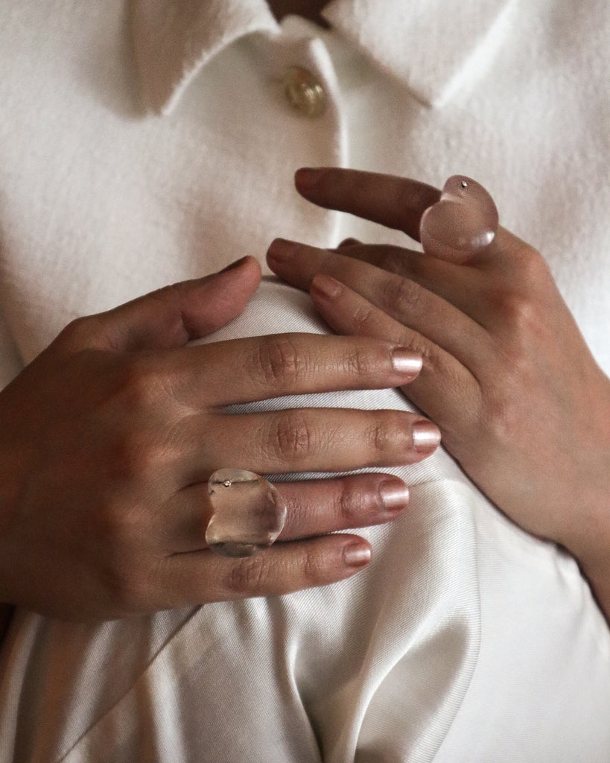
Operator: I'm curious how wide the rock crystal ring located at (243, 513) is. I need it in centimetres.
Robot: 2.1 centimeters
